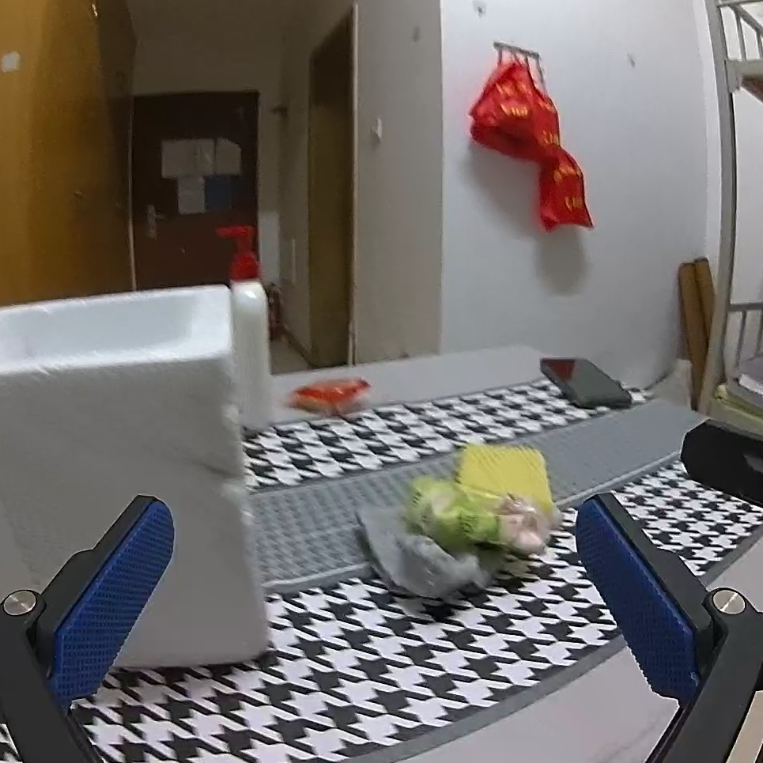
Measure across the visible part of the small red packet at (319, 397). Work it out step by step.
Actual size ~ 8.2 cm
Endpoints: (290, 400), (362, 394)
Apparent size = sqrt((362 - 290)**2 + (400 - 394)**2) = 72 px
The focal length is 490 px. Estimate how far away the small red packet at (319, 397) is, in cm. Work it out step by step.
Depth = focal length * actual size / apparent size = 490 * 8.2 / 72 = 55.8 cm
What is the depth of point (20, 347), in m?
0.268
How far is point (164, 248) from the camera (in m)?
3.585
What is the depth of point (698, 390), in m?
2.000
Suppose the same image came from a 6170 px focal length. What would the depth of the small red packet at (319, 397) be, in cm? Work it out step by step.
Depth = focal length * actual size / apparent size = 6170 * 8.2 / 72 = 702.7 cm
